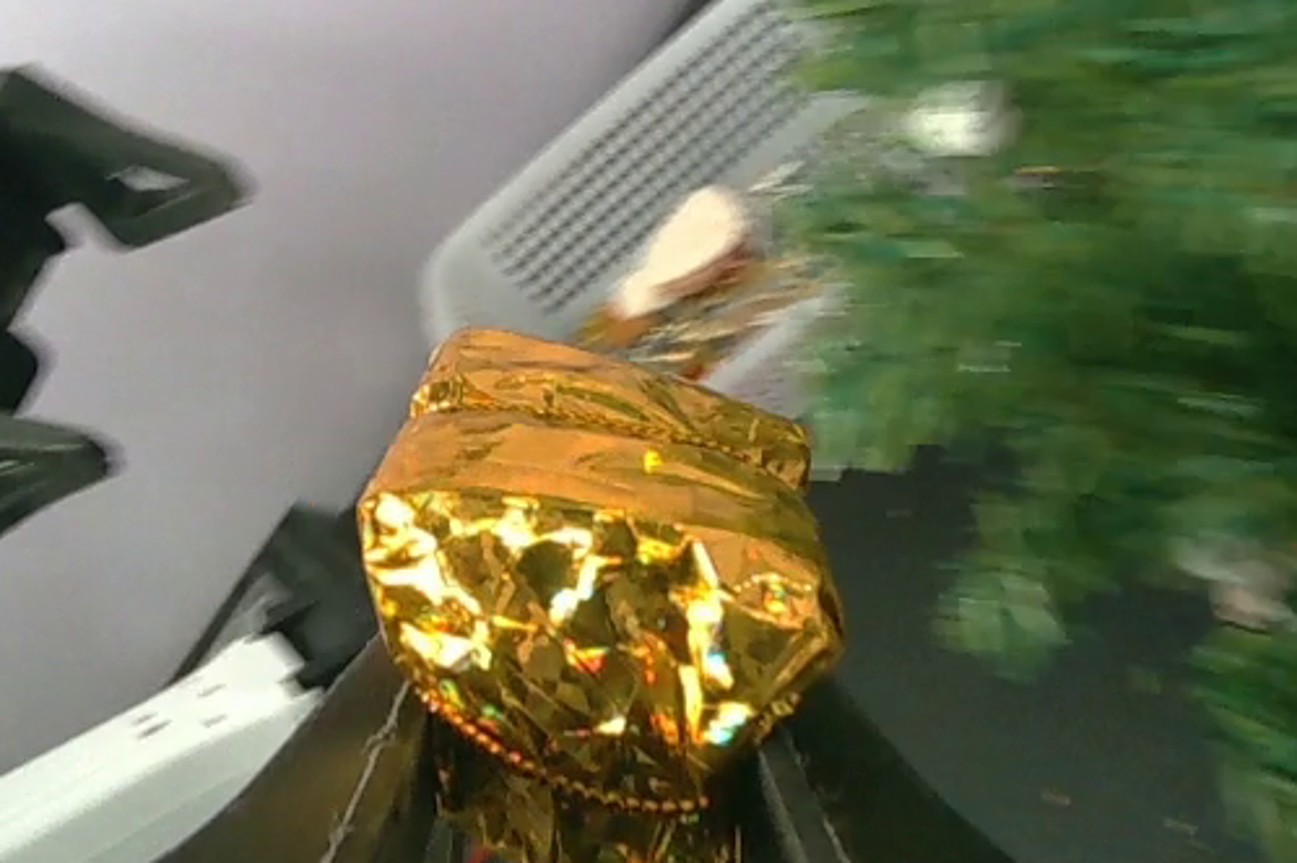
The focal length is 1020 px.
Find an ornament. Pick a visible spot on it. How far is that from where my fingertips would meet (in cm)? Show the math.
Where the fingertips would meet: pixel (583, 656), depth ≈ 9.6 cm
Ornament: pixel (604, 573), depth ≈ 6.9 cm
Forward = object depth − fingertip depth = 6.9 − 9.6 = -2.7 cm
Right of the fingertips ≈ 0.1 cm
Down from the fingertips ≈ -1.5 cm
Straight-line distance = √(forward² + right² + down²) = √((-2.7)² + 0.1² + (-1.5)²) = 3.1 cm
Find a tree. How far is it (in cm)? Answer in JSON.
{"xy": [1111, 66], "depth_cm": 17.2}
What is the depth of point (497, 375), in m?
0.087
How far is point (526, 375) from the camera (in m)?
0.088
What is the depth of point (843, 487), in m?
0.539
